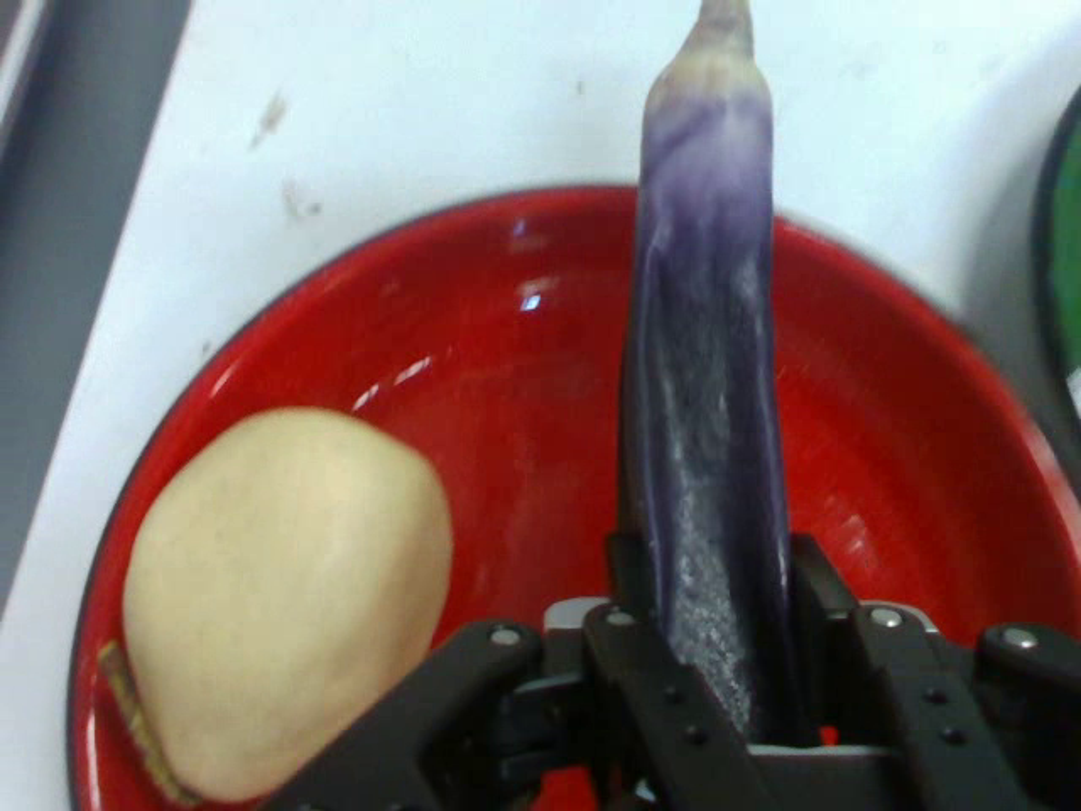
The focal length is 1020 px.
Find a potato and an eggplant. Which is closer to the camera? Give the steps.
Potato: pixel (279, 590), depth ≈ 22.6 cm
Eggplant: pixel (708, 391), depth ≈ 17.6 cm
Depths: 17.6 < 22.6
Closer: eggplant
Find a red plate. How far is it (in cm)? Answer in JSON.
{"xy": [946, 441], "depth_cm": 26.3}
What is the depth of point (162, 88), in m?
0.359
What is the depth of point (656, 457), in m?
0.173
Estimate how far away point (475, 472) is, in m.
0.290
